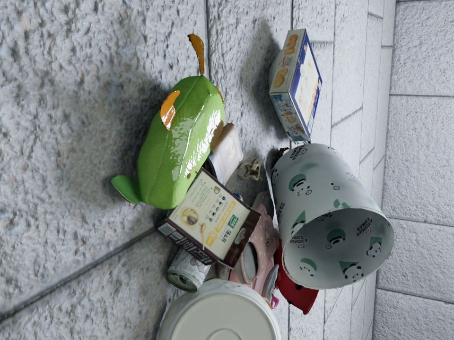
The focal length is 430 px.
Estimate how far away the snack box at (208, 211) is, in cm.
67.4
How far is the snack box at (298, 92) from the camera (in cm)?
97.4
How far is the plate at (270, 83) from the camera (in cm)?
105.0
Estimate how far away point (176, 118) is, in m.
0.559
